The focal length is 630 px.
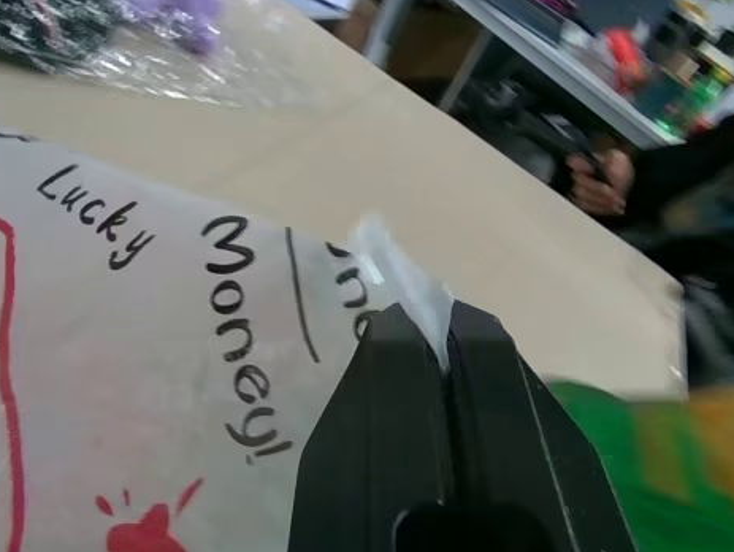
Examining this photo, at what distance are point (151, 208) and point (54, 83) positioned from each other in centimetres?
34.0

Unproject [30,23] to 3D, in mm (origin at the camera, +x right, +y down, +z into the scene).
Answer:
(-210, -158, 385)

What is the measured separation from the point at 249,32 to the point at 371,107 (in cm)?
13.2

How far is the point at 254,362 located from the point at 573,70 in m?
1.39

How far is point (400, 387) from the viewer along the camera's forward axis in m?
0.07

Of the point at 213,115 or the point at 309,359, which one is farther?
the point at 213,115

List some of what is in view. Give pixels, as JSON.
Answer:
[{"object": "plastic bag", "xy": [92, 422]}]

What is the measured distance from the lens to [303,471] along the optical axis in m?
0.06

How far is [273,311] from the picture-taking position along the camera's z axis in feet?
0.34

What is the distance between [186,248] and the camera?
4.51 inches

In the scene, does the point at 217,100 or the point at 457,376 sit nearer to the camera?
the point at 457,376

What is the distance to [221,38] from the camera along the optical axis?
0.52m

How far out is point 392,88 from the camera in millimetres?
674

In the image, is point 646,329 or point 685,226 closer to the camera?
point 646,329

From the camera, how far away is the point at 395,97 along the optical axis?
0.66 metres

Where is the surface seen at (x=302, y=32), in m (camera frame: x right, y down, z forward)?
(-0.068, -0.254, 0.651)

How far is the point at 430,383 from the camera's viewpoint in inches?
2.87

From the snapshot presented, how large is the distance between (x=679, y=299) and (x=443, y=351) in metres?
0.71
